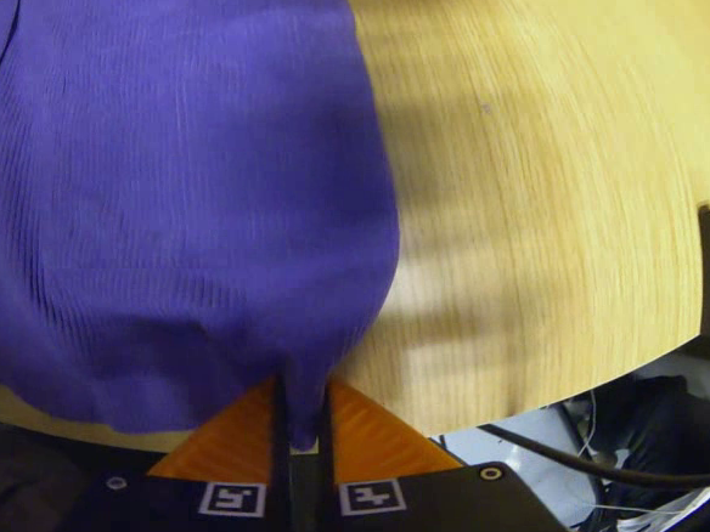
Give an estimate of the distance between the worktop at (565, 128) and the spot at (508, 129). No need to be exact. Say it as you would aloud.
Three centimetres.
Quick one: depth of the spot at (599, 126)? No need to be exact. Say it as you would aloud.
Fourteen centimetres.
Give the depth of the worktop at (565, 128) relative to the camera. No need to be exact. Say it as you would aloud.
Thirteen centimetres.
